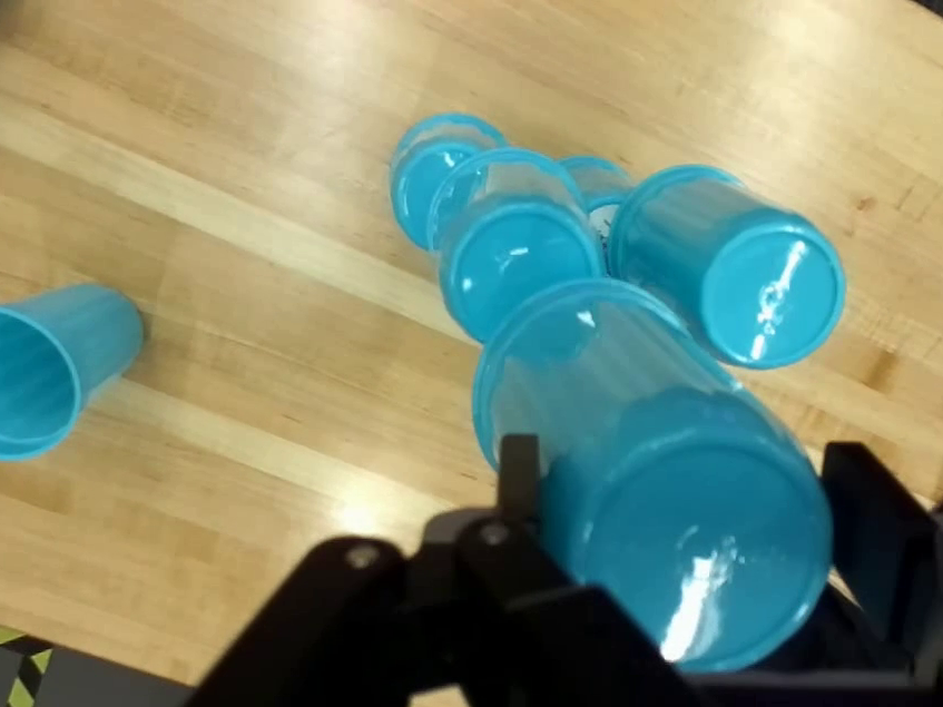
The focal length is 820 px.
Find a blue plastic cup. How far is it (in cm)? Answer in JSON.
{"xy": [18, 360], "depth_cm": 44.1}
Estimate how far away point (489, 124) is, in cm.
46.3
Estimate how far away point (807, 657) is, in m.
0.56
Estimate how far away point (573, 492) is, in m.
0.15
